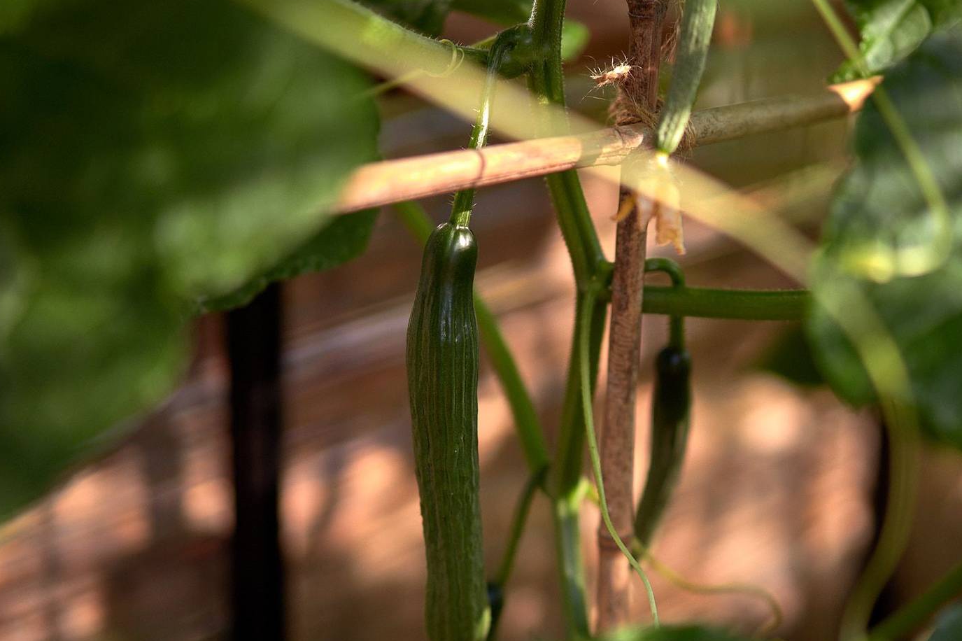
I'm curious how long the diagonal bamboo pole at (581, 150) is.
18.0 cm
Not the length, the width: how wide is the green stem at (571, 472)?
1.1 cm
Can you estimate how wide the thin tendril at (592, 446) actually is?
0.2 cm
